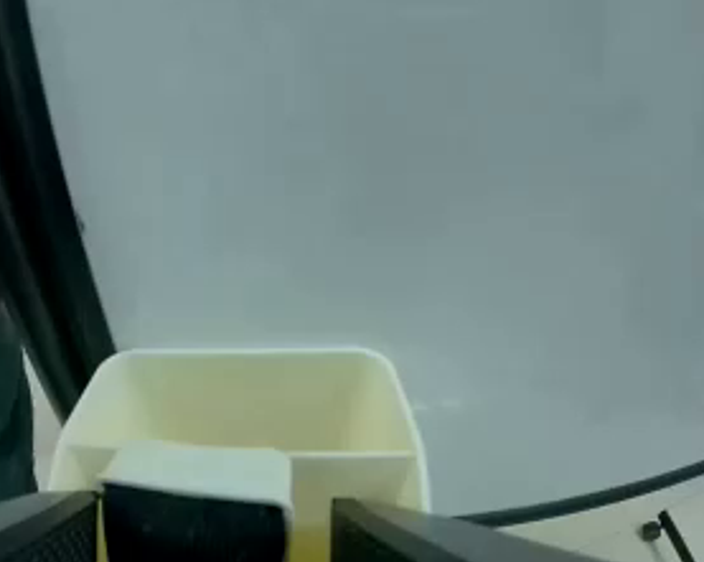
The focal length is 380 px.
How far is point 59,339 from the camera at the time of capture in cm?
11.6

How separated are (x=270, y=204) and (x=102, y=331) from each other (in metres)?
0.083

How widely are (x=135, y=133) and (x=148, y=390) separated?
0.097m

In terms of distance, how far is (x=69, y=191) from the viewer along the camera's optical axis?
4.17 inches

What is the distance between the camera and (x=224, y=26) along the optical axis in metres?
0.099

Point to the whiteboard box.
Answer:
(240, 392)

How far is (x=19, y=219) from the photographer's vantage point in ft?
0.316

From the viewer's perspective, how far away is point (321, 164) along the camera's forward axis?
0.123 metres

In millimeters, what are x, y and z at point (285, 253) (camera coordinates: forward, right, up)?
(133, -22, 10)

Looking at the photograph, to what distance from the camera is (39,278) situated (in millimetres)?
106

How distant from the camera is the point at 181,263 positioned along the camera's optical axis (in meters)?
0.126

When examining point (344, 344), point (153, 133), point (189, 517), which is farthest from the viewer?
point (344, 344)

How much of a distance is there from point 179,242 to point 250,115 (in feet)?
0.161

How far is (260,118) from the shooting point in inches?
4.44

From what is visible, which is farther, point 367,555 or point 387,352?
point 387,352

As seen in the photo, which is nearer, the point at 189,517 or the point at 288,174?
the point at 189,517

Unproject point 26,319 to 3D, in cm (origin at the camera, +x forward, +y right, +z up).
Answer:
(10.7, -11.9, -1.3)

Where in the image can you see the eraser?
(191, 560)

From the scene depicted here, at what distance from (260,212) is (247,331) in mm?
47
